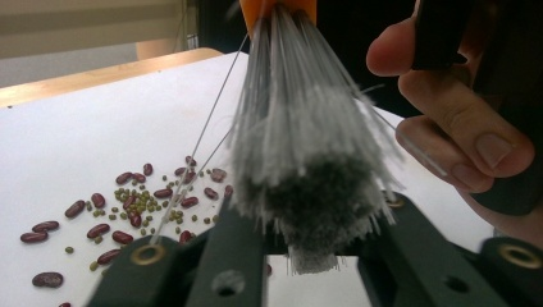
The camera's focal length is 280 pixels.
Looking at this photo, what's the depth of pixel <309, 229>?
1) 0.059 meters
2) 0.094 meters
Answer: 1
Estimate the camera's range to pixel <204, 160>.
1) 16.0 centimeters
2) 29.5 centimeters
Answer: 2
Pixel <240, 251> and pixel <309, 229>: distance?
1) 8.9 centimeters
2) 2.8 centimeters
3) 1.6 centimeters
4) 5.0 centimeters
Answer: 3
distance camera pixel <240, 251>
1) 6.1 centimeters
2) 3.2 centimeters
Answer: 1
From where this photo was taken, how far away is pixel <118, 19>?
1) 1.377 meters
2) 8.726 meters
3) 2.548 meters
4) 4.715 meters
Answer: 1
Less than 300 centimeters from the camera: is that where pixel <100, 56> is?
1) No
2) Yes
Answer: 2
